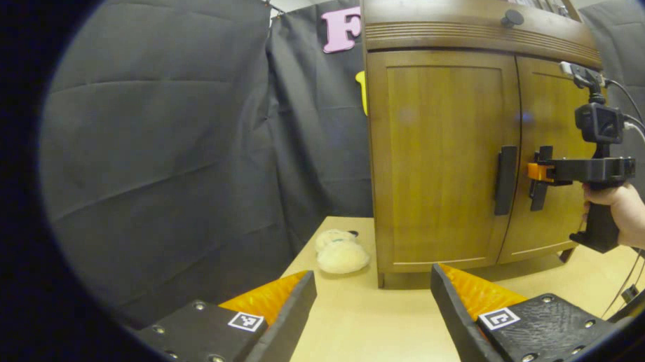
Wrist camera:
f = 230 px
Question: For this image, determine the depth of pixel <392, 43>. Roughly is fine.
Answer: about 26 centimeters

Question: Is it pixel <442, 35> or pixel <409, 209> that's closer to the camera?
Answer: pixel <442, 35>

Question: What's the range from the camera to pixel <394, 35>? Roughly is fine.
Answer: about 25 centimeters

